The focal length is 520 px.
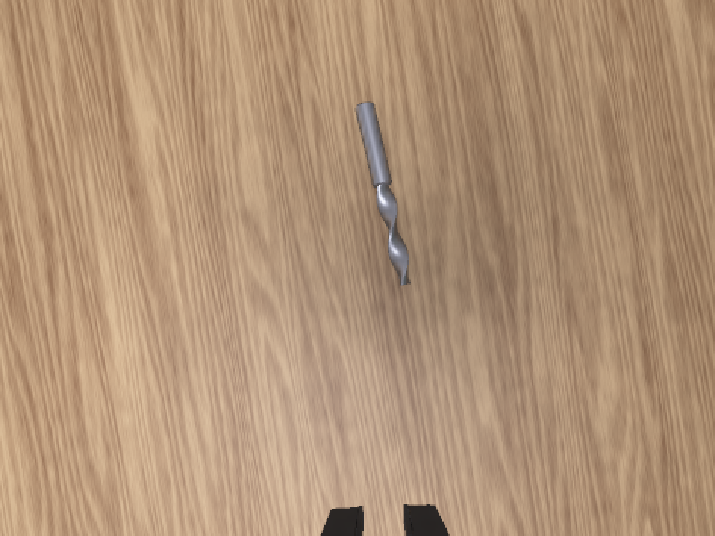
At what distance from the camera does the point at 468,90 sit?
0.228 m

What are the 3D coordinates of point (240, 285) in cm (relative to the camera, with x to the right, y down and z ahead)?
(-5.0, 0.8, 22.8)

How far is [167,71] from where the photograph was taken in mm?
235

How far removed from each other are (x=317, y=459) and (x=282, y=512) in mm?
27

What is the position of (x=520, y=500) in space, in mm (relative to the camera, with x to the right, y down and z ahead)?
(71, 101, 216)

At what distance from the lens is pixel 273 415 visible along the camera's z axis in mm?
224

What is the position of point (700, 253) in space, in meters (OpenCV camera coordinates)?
(0.150, -0.006, 0.219)

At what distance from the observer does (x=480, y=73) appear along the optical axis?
0.229 m

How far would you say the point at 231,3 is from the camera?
235mm

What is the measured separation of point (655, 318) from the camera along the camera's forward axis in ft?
0.717

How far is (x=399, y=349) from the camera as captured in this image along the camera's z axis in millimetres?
223

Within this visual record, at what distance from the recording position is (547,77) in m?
0.227

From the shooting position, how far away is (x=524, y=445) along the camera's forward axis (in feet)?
0.715
